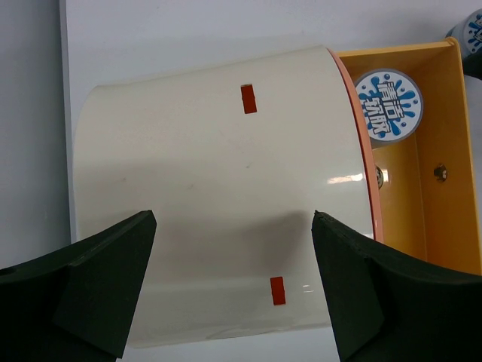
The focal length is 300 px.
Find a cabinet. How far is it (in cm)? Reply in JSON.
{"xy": [212, 188], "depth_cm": 16.4}
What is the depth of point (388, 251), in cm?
9.2
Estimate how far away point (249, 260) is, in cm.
16.7
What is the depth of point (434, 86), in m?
0.268
